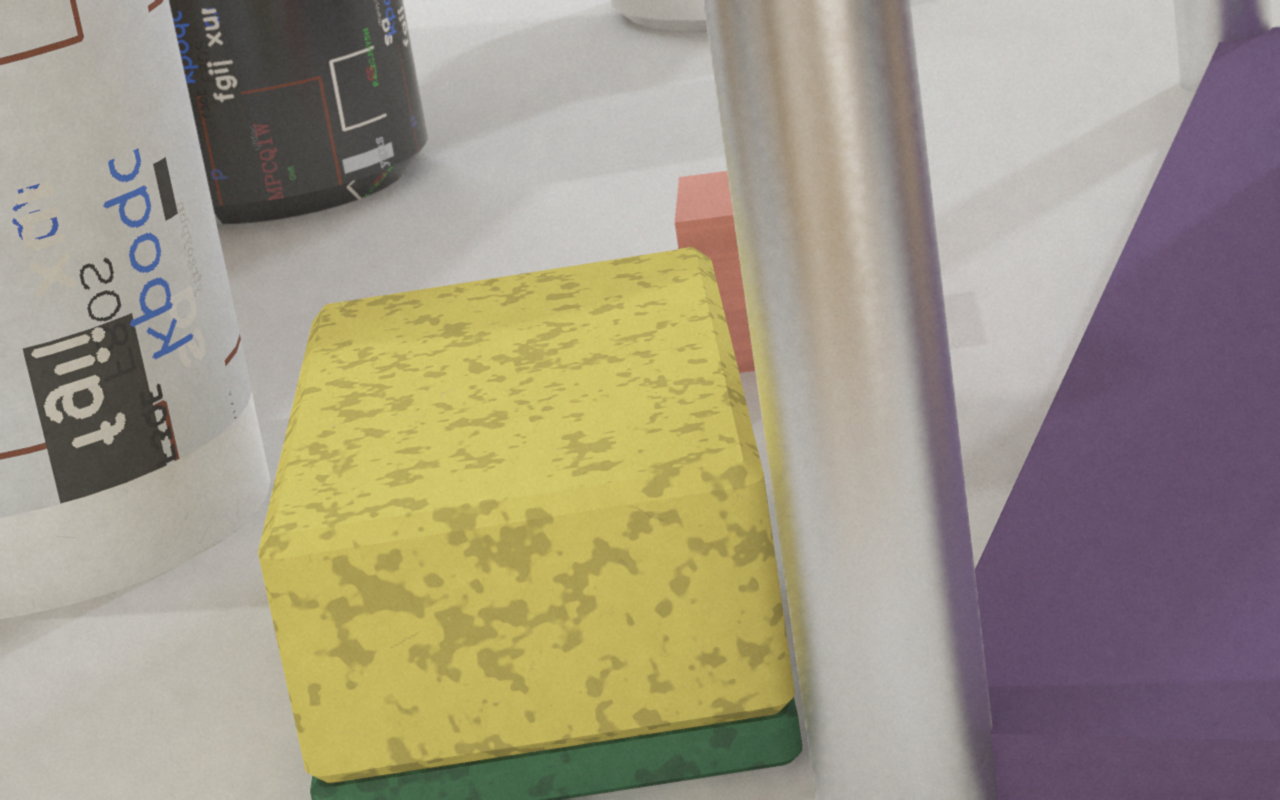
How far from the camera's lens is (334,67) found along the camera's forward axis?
53.1 centimetres

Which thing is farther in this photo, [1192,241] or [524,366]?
[1192,241]

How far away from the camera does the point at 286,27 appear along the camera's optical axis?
20.62 inches

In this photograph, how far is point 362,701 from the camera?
28.4cm

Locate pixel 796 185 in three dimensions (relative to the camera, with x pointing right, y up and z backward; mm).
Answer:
(15, 20, -241)

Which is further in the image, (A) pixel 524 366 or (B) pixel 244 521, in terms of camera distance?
(B) pixel 244 521

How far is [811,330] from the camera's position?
246mm

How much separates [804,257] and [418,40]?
0.464m

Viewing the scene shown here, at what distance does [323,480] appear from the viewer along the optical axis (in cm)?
29.2

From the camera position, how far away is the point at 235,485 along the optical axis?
0.381m

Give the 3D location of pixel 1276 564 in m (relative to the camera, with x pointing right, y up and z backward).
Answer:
(0.073, -0.019, -0.295)

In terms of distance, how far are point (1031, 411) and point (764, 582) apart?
0.108m

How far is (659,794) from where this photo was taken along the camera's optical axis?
0.288 metres

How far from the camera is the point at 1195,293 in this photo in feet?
1.260

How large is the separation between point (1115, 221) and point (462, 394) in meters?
0.182

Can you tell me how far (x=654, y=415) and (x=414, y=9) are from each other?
45.9 centimetres

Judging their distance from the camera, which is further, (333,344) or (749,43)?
(333,344)
